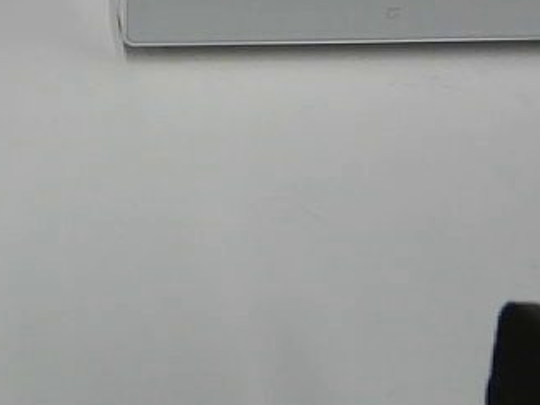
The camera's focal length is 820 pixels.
Operator: What's the camera depth reading for the spot at (489, 37)?
Robot: Approximately 579 mm.
Operator: Can you tell me which is farther away, the spot at (310, 384) or the spot at (229, 149)?
Robot: The spot at (229, 149), it's more distant.
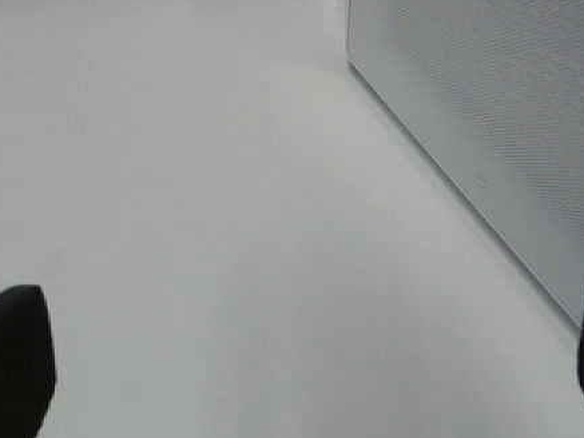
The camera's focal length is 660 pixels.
Operator: What's the camera depth reading for the spot at (501, 430)?
Robot: Approximately 366 mm.
